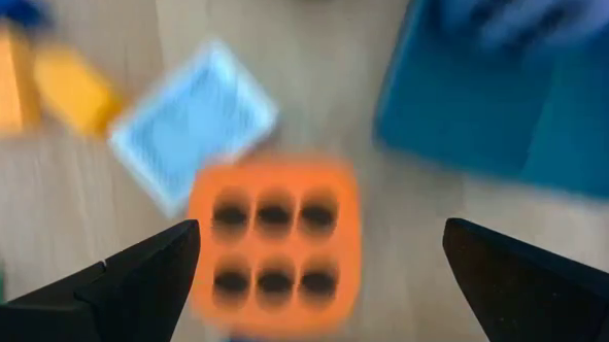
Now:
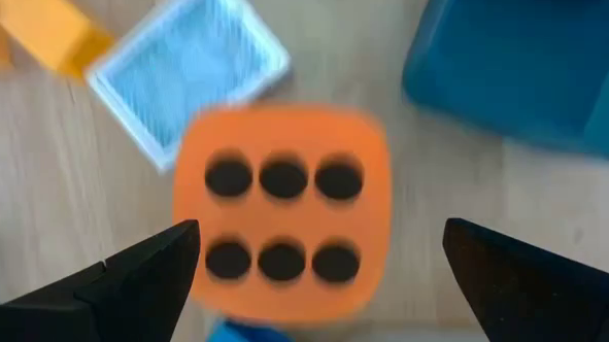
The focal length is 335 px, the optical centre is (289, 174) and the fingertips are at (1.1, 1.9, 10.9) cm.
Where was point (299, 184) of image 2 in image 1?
[286, 222]
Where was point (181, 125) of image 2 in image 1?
[188, 174]
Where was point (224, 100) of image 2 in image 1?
[224, 151]
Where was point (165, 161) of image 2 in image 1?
[174, 205]
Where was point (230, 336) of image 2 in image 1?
out of view
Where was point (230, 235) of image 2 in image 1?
[231, 266]
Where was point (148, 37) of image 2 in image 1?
[161, 100]
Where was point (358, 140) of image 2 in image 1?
[332, 184]
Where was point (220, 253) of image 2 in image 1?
[223, 282]
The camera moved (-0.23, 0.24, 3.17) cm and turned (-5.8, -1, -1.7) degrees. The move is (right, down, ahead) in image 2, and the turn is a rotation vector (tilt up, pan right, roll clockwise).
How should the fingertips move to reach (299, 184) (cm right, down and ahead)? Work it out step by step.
Match in image 1: (286, 222)
Lens distortion: small
Without the rotation = (286, 222) rotated by (5.8, 1, 1.7) degrees = (291, 188)
Parallax in x = 291 − 299 = -8 px, too small to triangulate
Estimated depth ≈ 11.4 cm
Right of the camera = (x − centre x) × depth / focal length = (299 − 289) × 11.4 / 335 = 0.3 cm
Down from the camera = (y − centre y) × depth / focal length = (184 − 174) × 11.4 / 335 = 0.3 cm
Offset = (right, down, depth) − fingertips = (0.3, 0.3, 11.4) − (1.1, 1.9, 10.9) = (-0.8, -1.6, 0.5) cm
If I closed now, would that point be between the fingertips? maybe
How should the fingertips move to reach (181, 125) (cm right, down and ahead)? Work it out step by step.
Match in image 1: (188, 174)
Lens distortion: small
Without the rotation = (188, 174) rotated by (5.8, 1, 1.7) degrees = (194, 137)
Parallax in x = 194 − 181 = 13 px
Pixels from centre = 194 − 289 = -95 px
Depth = (focal length × move right − pixels from centre × move ahead) / parallax = (335 × (-0.23) − (-95) × 3.17) / 13 = (-77.05 − (-301.15)) / 13 = 224.1 / 13 = 17.2 cm
Right of the camera = (x − centre x) × depth / focal length = (181 − 289) × 17.2 / 335 = -5.5 cm
Down from the camera = (y − centre y) × depth / focal length = (125 − 174) × 17.2 / 335 = -2.5 cm
Offset = (right, down, depth) − fingertips = (-5.5, -2.5, 17.2) − (1.1, 1.9, 10.9) = (-6.6, -4.4, 6.3) cm
If I closed now, would that point be between the fingertips? no
